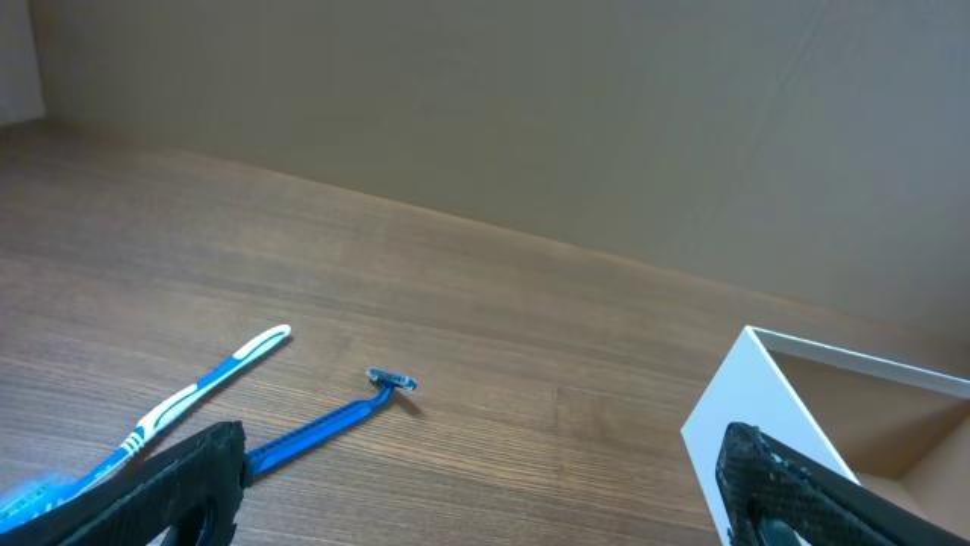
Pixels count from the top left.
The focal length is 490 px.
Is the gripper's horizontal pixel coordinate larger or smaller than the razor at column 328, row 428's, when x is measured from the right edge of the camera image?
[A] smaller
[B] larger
A
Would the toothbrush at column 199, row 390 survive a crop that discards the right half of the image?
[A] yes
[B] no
A
